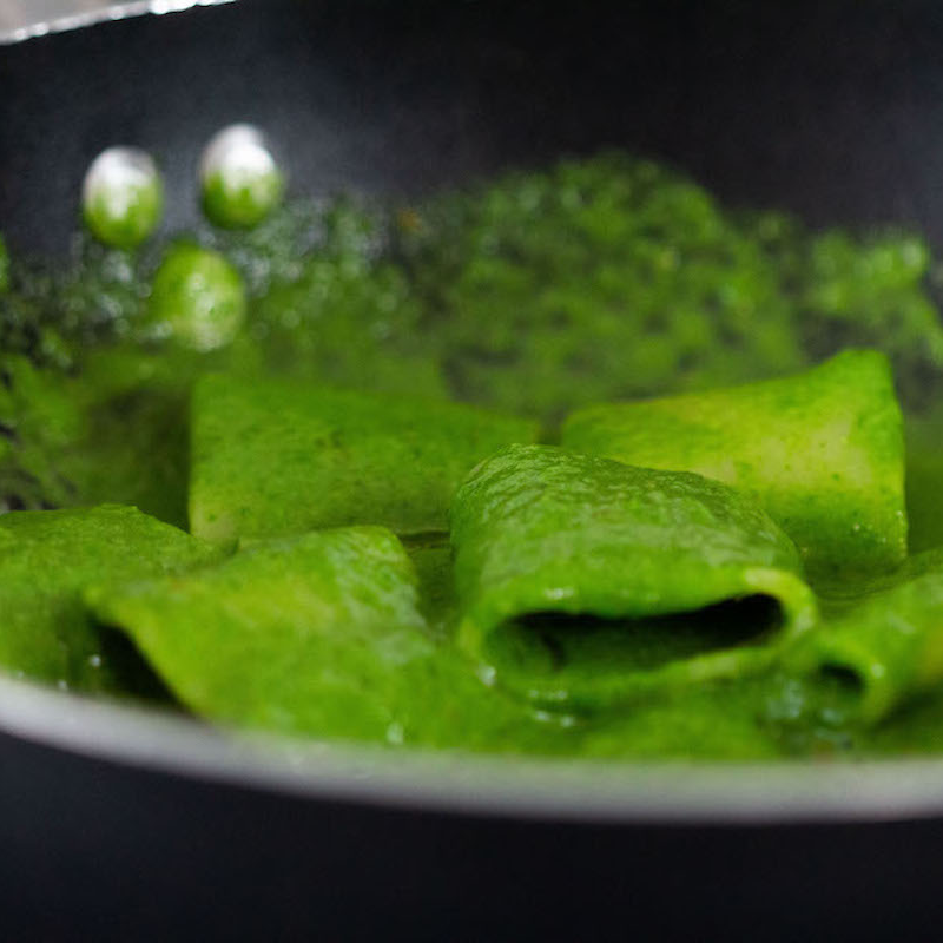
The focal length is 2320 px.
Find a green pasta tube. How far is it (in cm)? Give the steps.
Location: (311, 646)
Edges: (91, 591), (528, 714)
Span in pixels = √((528 - 91)² + (714 - 591)²) = 454 px
Actual span ≈ 4.9 cm
Depth = focal length · actual span / span in pixels = 2320 · 4.9 / 454 = 25.0 cm
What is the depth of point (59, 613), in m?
0.264
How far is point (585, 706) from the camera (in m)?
0.257
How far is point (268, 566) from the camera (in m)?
0.259
